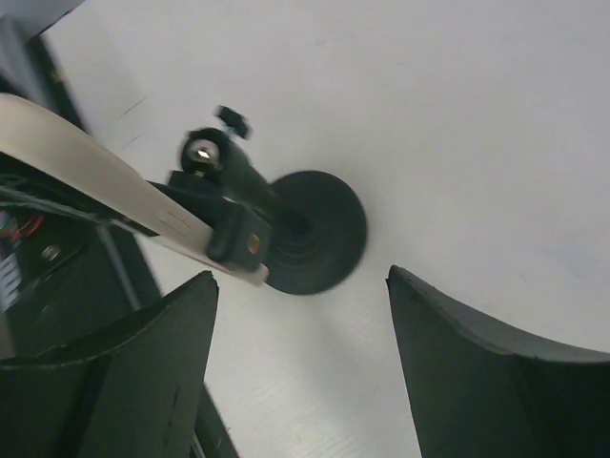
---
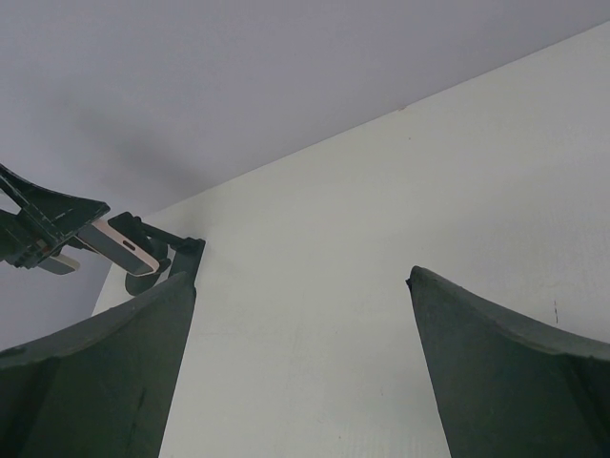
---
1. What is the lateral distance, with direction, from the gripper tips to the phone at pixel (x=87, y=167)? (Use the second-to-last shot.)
That's 5 cm left.
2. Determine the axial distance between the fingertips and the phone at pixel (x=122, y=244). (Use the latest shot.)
Around 22 cm to go.
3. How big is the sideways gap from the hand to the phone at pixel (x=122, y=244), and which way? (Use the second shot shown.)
My estimate is 24 cm left.
